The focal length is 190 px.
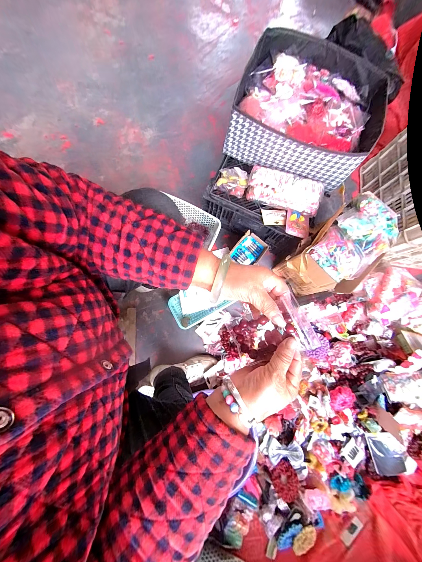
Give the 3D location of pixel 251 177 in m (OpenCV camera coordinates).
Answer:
(0.126, -0.327, 0.606)

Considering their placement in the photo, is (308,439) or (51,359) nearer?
(51,359)

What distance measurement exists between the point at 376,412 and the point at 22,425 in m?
0.945

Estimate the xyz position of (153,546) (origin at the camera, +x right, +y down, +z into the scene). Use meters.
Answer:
(-0.055, 0.254, 0.184)

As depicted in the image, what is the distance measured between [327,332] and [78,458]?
2.723 ft

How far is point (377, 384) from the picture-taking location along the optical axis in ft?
2.278

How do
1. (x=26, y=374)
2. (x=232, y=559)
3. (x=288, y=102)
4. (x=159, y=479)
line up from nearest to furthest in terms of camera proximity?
(x=26, y=374) → (x=159, y=479) → (x=288, y=102) → (x=232, y=559)

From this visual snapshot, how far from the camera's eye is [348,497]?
66.0cm

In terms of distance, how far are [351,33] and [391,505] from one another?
1.915 m

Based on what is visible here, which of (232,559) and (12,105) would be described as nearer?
(232,559)

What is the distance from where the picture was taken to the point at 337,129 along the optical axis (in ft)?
1.834

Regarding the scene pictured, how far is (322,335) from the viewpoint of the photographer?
769 mm

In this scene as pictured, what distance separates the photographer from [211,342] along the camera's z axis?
70.8 centimetres

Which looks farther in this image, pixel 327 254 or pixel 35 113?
pixel 35 113

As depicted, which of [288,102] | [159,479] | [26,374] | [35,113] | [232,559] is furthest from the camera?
[35,113]

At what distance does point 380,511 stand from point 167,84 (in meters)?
2.005

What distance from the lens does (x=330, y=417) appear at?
2.309 ft

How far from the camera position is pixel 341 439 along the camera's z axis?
0.693 metres

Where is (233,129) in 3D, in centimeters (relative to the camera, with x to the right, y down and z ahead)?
(6.7, -44.3, 56.5)

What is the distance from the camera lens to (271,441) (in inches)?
26.65

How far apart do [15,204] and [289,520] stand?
1024 millimetres

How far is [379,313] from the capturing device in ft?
2.407

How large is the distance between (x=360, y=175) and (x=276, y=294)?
1.050 meters
